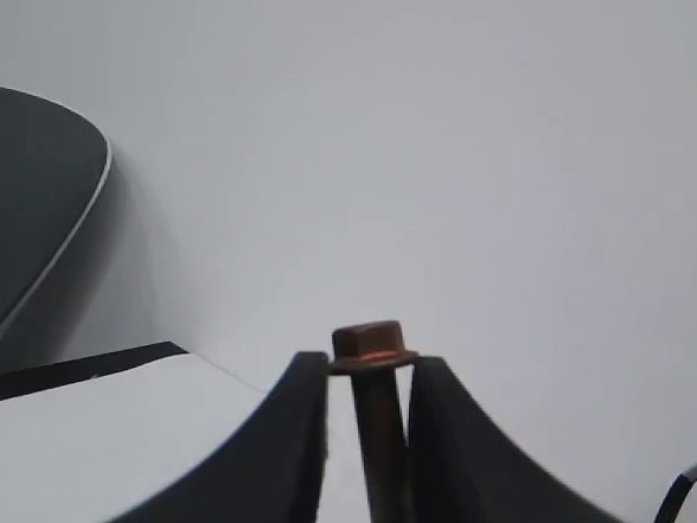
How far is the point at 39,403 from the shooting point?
1.926 feet

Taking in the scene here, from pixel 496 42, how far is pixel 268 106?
29.0 centimetres

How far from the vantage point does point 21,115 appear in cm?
88.5

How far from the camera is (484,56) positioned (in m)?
0.59

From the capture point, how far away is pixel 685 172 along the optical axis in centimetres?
51.7

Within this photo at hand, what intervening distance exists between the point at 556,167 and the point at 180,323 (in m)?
0.54

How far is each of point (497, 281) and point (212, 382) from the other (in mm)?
375

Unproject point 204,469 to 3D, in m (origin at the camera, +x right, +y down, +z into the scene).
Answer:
(-0.019, 0.027, 0.078)

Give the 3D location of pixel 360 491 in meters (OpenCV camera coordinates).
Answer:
(0.013, 0.236, 0.611)

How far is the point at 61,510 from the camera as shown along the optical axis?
1.519 feet

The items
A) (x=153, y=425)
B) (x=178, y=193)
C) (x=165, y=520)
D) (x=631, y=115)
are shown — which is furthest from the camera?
(x=178, y=193)

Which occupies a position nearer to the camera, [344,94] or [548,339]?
[548,339]

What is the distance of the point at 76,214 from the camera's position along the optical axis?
2.546 ft

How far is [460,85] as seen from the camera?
609 mm

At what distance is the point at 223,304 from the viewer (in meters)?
0.79

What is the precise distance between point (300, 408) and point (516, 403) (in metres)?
0.56

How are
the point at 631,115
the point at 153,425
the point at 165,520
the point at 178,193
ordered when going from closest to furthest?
the point at 165,520 < the point at 631,115 < the point at 153,425 < the point at 178,193

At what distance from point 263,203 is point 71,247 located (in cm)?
36.3

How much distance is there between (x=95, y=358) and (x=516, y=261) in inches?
19.65

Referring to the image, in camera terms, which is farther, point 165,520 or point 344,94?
point 344,94

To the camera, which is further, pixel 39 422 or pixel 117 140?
pixel 117 140

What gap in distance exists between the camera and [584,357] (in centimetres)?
57.6

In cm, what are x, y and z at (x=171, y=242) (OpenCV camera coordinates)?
(-24.8, -2.7, 82.5)
